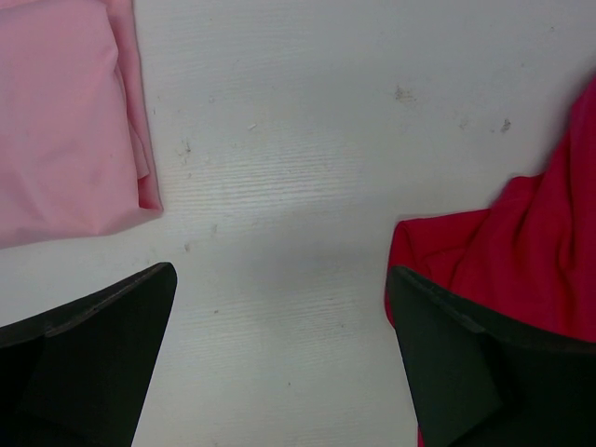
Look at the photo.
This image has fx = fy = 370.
Along the camera's viewing axis, the spot at x=150, y=331 is 12.8cm out.
The scene depth at the spot at x=575, y=42 is 31.1cm.
The spot at x=357, y=190 is at a depth of 31.9cm.
The distance between the lens and the spot at x=317, y=214 is 32.1cm.
In terms of distance to the camera, between the spot at x=182, y=41 and the spot at x=481, y=383 the larger belongs to the spot at x=182, y=41.
Relative to the camera, the spot at x=329, y=321 sits at a depth of 32.7cm.
The real-world distance between the spot at x=329, y=321 and the spot at x=357, y=190 is approximately 12.0cm.
